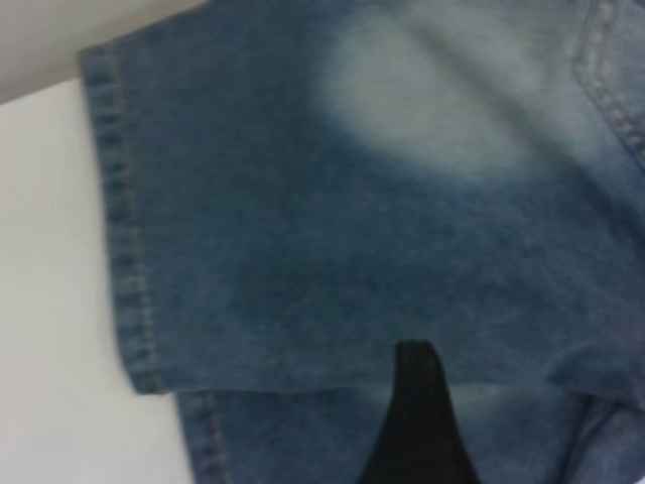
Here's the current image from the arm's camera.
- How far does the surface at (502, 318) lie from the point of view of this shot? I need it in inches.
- 11.7 inches
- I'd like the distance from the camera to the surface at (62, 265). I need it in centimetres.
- 31.5 centimetres
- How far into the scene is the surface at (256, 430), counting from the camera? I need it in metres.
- 0.302 metres
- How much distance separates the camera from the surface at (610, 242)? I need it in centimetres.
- 30.0 centimetres
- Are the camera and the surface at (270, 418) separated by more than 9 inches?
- yes
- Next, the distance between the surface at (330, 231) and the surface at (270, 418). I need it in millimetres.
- 98 millimetres
